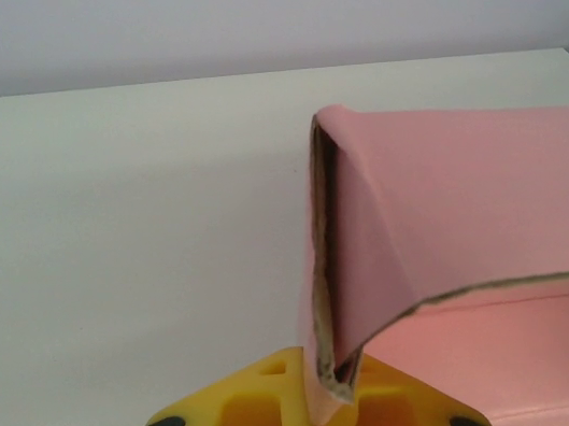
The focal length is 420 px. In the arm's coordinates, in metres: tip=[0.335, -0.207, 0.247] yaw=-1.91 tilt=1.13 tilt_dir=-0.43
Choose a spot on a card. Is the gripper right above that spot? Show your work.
Card: pixel (494, 204)
Where the gripper would land: (325, 371)
Gap right in the image ≈ 0.016 m
Gap up in the image ≈ 0.010 m
Image right, in the arm's axes = (cos(yaw), sin(yaw)) = (cos(-1.91), sin(-1.91)) = (-0.333, -0.943)
Image up, in the arm's axes = (-sin(yaw), cos(yaw)) = (0.943, -0.333)
Move = gap right × image right + gap up × image up = 0.016 × (-0.333, -0.943) + 0.010 × (0.943, -0.333) = (0.004, -0.018) m
Goal = tip + move = (0.335, -0.207) + (0.004, -0.018) = (0.339, -0.225) m
Distance to move = √(0.004² + (-0.018)²) = 0.018 m
Lined up (within 0.02 m)? 0.018 < 0.02, so yes
